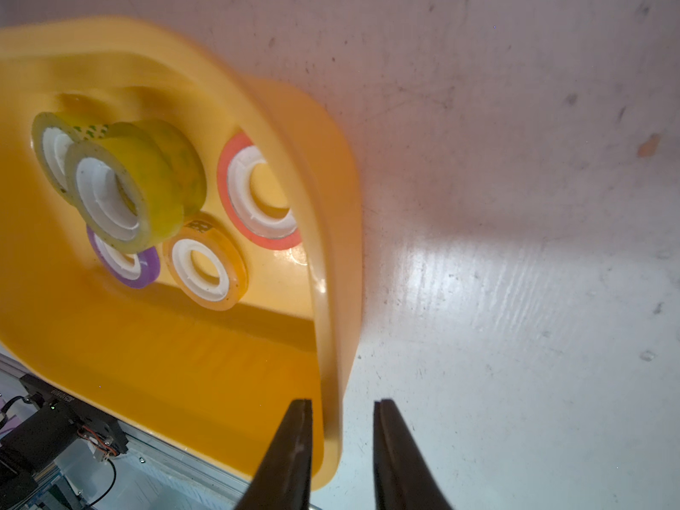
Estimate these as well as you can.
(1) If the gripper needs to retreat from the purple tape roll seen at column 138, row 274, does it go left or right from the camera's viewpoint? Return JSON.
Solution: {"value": "right"}
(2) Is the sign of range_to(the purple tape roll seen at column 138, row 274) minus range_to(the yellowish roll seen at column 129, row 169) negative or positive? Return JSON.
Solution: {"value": "positive"}
